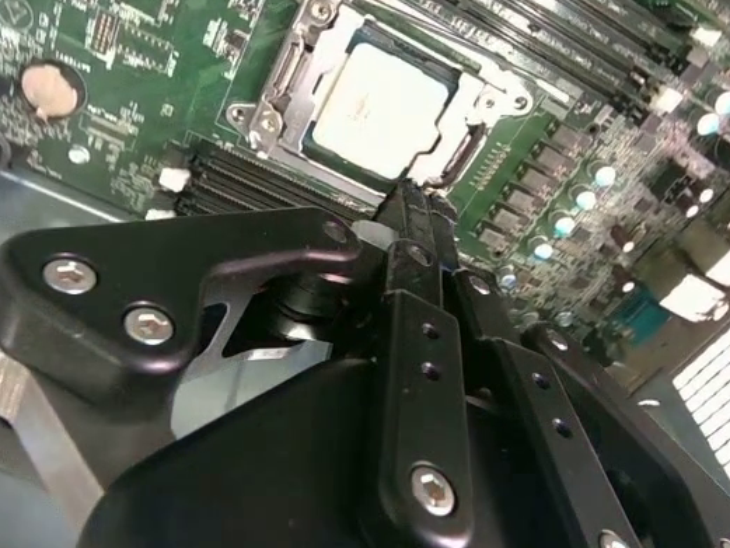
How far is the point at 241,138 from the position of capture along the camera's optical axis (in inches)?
8.68

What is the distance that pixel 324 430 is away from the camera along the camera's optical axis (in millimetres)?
73

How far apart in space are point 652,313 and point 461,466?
221 millimetres

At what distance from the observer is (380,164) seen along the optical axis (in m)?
0.217

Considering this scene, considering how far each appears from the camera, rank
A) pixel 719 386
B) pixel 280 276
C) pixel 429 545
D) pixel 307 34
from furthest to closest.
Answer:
pixel 719 386
pixel 307 34
pixel 280 276
pixel 429 545

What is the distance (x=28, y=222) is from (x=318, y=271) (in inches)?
6.42

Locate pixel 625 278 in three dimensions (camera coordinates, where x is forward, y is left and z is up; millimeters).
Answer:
(245, -116, -2)

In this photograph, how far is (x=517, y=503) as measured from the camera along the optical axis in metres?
0.076

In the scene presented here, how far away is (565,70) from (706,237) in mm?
94

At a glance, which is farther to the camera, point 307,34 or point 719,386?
point 719,386

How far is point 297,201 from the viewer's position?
0.762 ft

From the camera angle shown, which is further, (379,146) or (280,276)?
(379,146)

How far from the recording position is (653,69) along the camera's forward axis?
0.192 metres

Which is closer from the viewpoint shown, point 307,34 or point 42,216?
point 307,34

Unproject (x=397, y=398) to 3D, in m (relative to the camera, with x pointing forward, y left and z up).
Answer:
(0.074, -0.004, -0.016)

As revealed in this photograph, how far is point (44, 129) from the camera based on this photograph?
220 millimetres

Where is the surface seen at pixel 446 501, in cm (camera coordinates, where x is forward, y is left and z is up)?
(6.4, -0.9, -2.6)

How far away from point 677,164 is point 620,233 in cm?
3.5

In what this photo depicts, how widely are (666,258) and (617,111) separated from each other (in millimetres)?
72

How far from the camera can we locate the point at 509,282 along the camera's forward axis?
24.9 centimetres

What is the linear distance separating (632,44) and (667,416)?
0.152 meters

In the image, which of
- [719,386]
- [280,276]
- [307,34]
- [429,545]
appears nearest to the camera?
[429,545]

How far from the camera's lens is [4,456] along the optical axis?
3.14 inches
